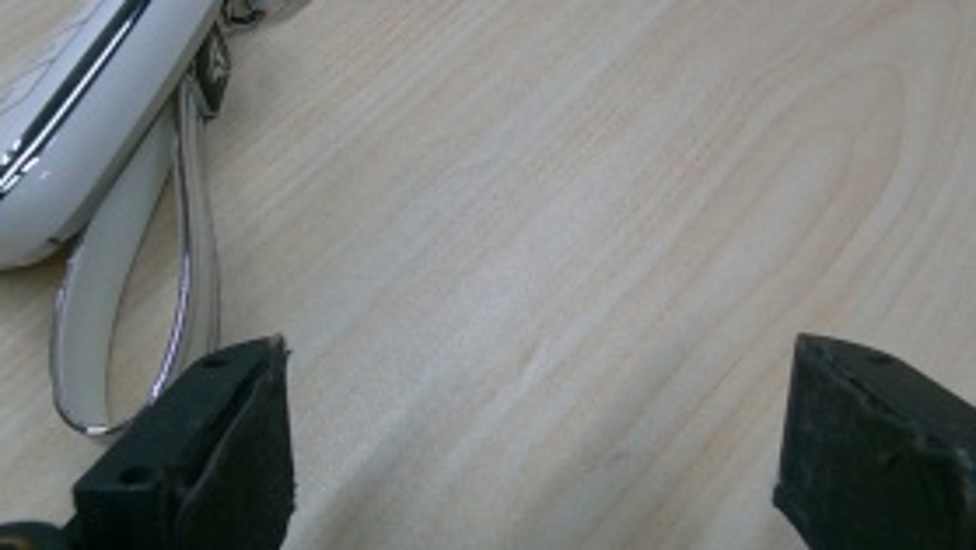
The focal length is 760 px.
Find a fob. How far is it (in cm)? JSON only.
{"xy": [8, 197], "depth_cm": 11.7}
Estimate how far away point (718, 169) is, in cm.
15.1
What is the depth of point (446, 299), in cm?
13.7
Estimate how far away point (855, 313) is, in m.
0.14
